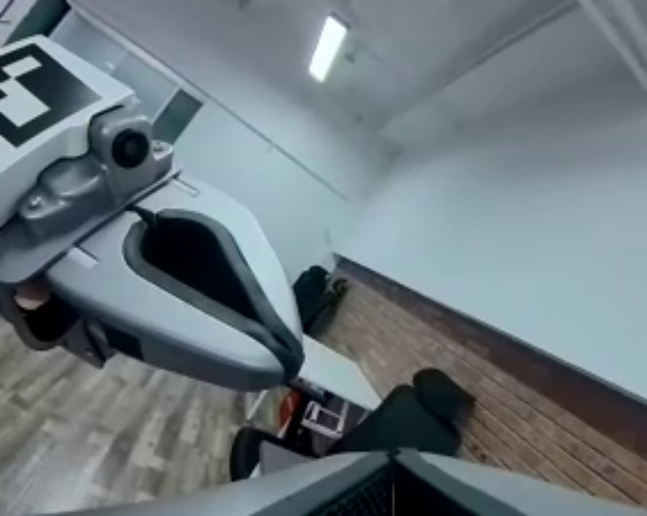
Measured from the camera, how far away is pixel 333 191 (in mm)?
4363

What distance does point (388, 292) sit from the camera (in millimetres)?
2588

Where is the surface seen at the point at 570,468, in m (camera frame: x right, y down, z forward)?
(0.705, 0.627, 0.745)

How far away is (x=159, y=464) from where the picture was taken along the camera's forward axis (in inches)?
56.52

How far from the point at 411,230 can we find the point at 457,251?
0.78m

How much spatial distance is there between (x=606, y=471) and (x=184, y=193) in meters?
1.14

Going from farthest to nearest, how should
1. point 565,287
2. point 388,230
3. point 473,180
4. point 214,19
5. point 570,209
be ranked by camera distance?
point 214,19 > point 388,230 > point 473,180 > point 570,209 > point 565,287

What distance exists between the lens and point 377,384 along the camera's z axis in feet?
6.49

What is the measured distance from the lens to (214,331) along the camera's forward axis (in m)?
0.13

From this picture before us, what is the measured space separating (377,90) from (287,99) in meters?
1.21

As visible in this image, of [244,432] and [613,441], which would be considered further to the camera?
[244,432]

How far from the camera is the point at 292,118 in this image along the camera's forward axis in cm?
418.4

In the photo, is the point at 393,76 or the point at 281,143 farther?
the point at 281,143

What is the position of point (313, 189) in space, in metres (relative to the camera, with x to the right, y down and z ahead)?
(-0.138, -0.852, 4.328)

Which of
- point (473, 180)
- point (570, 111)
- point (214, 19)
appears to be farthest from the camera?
point (214, 19)

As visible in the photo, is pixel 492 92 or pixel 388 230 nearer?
pixel 492 92

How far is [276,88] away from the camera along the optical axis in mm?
4107

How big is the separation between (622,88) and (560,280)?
1.15 m

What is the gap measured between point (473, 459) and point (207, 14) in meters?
5.03

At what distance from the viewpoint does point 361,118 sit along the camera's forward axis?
421.6cm

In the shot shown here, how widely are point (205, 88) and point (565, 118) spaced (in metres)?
3.87

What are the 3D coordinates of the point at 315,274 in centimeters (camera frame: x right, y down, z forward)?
(-10.0, 19.3, 420.5)

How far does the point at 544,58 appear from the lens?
1.68 m
